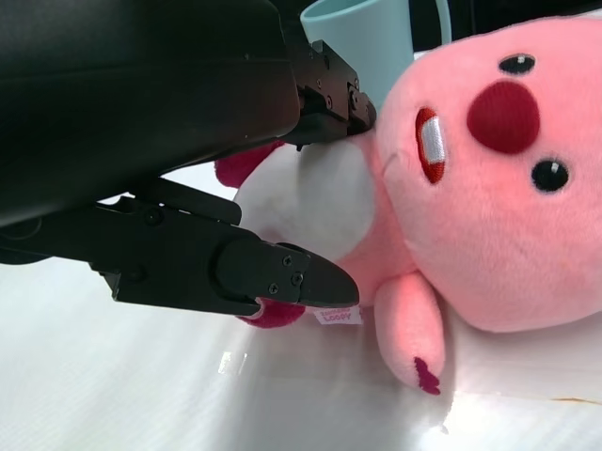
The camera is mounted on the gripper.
Looking through the camera, point (411, 322) is about 145 mm away.
Looking through the camera, point (408, 395) is about 166 mm away.
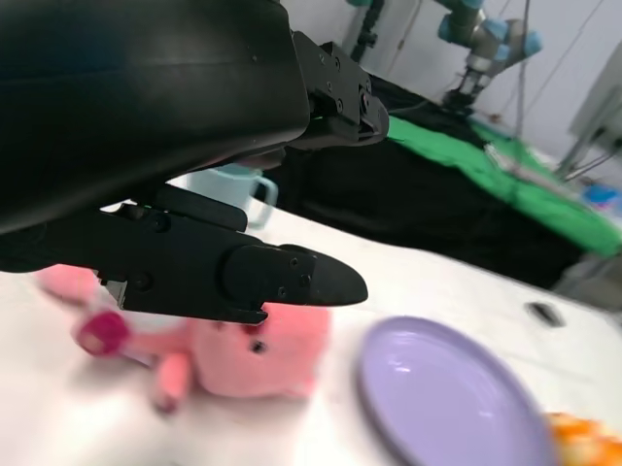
Looking through the camera, point (119, 157) is about 60 mm away.
Looking through the camera, point (458, 258) is about 1049 mm away.
